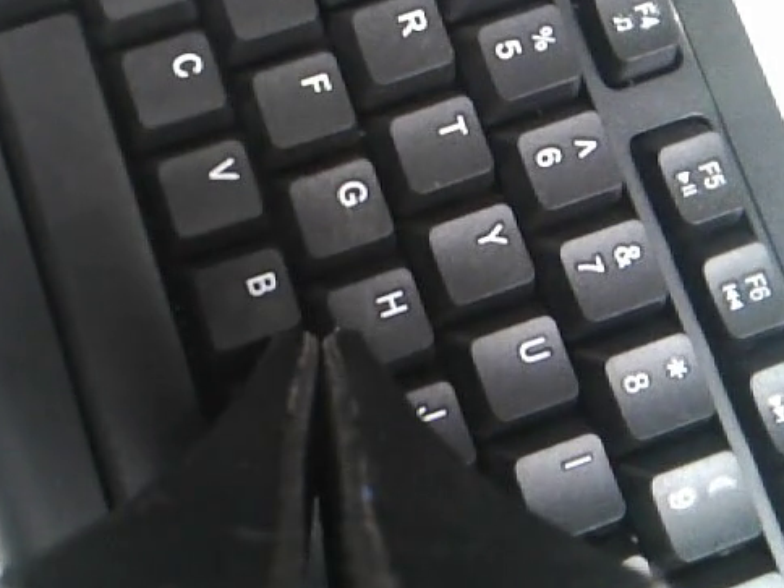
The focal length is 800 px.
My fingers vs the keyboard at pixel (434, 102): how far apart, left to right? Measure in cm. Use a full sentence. The sideways correction needed to align the end effector with the keyboard is 1.9 cm to the right.
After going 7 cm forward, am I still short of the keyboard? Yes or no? No
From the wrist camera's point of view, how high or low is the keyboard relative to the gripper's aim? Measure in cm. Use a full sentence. In the eye-in-hand camera, the up/down gap between the gripper's aim and the keyboard is 4.4 cm up.
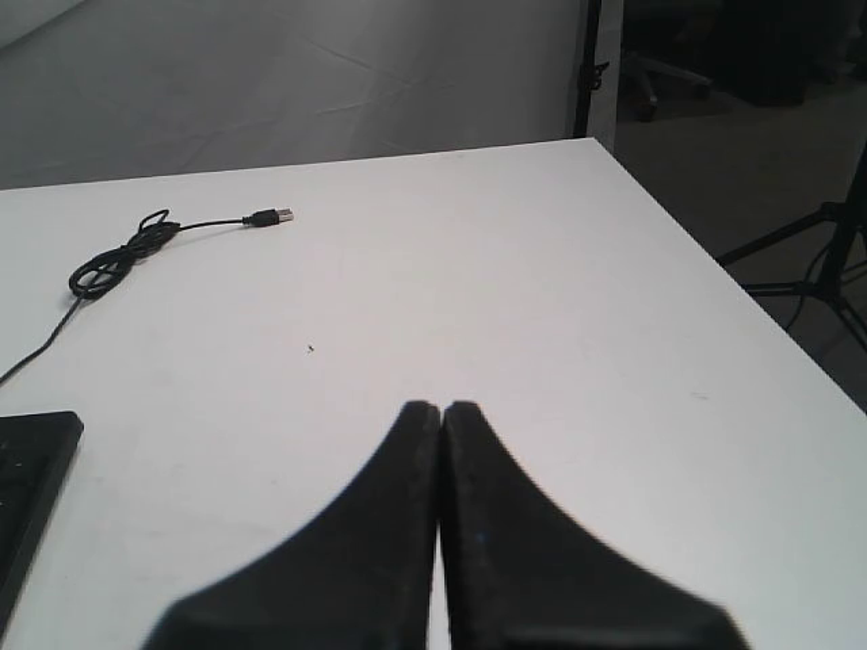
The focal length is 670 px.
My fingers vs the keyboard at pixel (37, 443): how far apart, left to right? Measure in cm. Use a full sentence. The sideways correction needed to align the end effector with the keyboard at pixel (37, 443) is 19.7 cm to the left.
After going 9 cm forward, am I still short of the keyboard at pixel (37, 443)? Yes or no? Yes
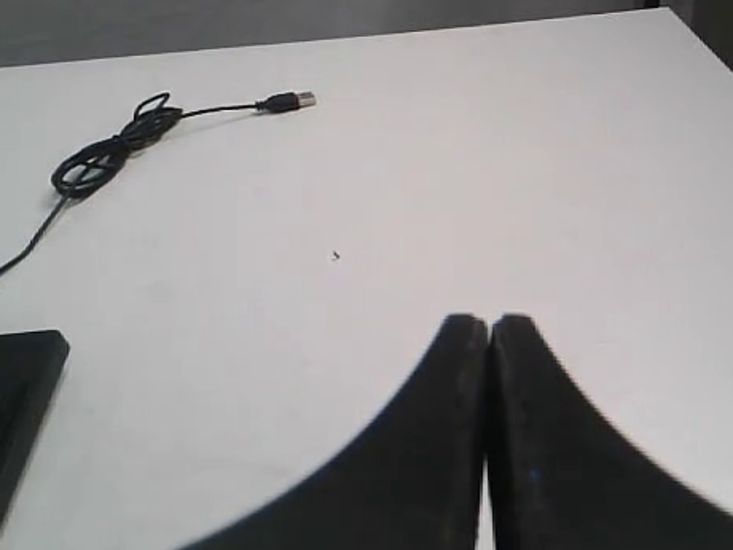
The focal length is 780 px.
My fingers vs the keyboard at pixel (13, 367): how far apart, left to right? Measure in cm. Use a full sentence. The sideways correction needed to align the end effector with the keyboard at pixel (13, 367) is 19.7 cm to the left.
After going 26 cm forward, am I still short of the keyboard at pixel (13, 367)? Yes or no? No
